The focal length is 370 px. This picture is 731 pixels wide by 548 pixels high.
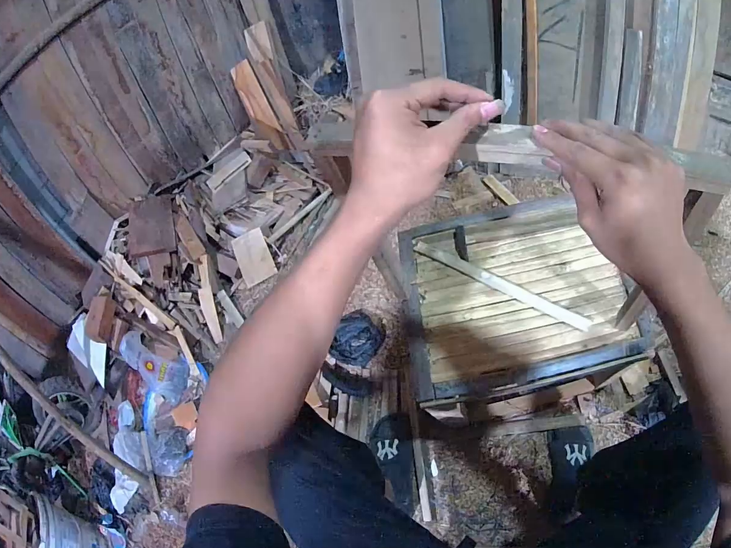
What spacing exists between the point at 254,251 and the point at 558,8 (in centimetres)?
129.0

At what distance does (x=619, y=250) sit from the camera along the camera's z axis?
220 millimetres

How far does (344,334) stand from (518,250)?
57.4cm

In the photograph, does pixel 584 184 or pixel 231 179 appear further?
pixel 231 179

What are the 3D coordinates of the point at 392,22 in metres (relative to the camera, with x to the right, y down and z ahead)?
(0.041, -0.824, 1.033)

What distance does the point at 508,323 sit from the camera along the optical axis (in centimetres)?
57.1

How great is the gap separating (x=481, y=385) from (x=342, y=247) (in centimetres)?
38.9

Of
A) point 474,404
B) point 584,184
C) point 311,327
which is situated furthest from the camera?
point 474,404

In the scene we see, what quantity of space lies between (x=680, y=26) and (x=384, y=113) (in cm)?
106.7

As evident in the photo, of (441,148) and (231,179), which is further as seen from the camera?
(231,179)

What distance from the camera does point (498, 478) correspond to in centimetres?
71.1

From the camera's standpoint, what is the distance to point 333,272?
0.886 feet

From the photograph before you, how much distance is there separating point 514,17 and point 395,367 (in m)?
1.04

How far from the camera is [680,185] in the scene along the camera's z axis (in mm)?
192

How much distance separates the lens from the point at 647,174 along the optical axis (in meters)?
0.18

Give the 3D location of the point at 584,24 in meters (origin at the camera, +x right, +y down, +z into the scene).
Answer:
(0.580, -0.730, 0.755)

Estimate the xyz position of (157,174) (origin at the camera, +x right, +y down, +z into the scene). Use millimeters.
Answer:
(-1007, -438, 1517)

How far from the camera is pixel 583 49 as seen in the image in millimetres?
806

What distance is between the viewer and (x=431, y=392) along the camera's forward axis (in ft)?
1.84

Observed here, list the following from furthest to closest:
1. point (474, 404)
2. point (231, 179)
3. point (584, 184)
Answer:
point (231, 179) > point (474, 404) > point (584, 184)

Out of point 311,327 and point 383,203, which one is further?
point 311,327

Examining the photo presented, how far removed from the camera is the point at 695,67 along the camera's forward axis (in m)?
0.63

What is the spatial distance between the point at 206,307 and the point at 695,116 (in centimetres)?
179.8
